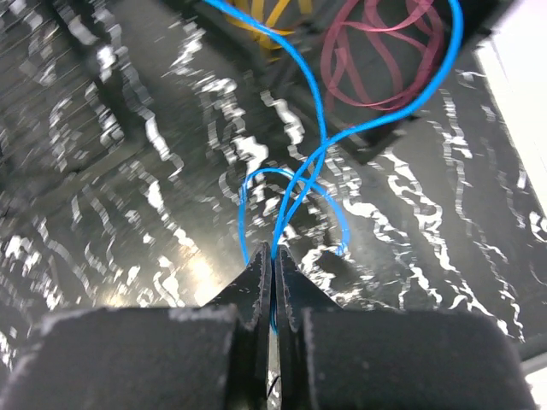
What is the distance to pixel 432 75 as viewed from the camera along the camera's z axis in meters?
0.349

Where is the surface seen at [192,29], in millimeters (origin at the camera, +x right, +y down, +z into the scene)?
(-91, -194, 360)

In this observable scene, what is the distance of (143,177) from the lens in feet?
1.271

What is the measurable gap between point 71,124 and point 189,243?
0.631 feet

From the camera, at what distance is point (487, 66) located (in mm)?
352

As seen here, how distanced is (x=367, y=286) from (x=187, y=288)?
0.215 metres

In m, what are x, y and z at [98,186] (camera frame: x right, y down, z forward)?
(-0.210, -0.026, 0.392)

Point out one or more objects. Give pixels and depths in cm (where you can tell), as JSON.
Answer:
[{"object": "orange wire", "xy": [279, 32]}, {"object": "black white-veined table", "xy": [128, 171], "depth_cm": 38.7}, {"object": "maroon looped wire", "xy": [376, 60]}, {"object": "black tray", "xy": [376, 149], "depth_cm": 31.7}, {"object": "thin blue cable", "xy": [320, 111]}]

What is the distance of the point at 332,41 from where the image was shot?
35.0cm

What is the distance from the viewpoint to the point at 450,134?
1.195ft

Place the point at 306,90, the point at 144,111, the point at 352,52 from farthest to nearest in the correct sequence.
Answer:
the point at 144,111
the point at 352,52
the point at 306,90

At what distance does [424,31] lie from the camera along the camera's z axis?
0.344 meters

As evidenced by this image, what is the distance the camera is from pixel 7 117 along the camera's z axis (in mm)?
384

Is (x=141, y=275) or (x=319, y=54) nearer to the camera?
(x=319, y=54)

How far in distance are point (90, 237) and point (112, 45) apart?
222 mm

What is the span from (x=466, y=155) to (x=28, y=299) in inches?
21.76

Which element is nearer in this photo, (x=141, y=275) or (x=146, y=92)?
(x=146, y=92)

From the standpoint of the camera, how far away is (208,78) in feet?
1.205
